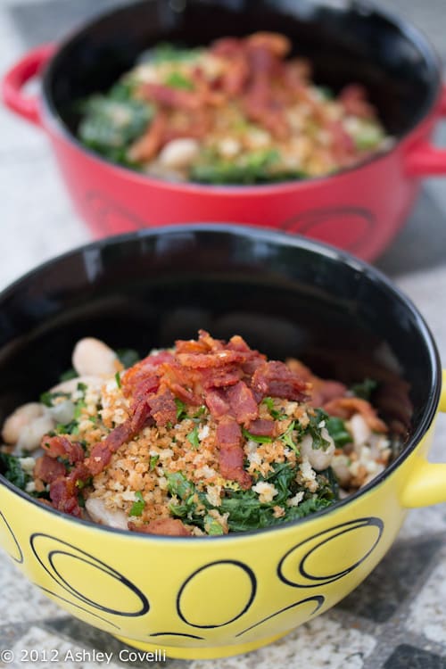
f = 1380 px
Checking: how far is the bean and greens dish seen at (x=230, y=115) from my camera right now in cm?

56.5cm.

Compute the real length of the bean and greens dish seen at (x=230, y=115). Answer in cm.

12.5cm.

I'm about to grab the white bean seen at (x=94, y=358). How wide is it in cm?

1.1cm.

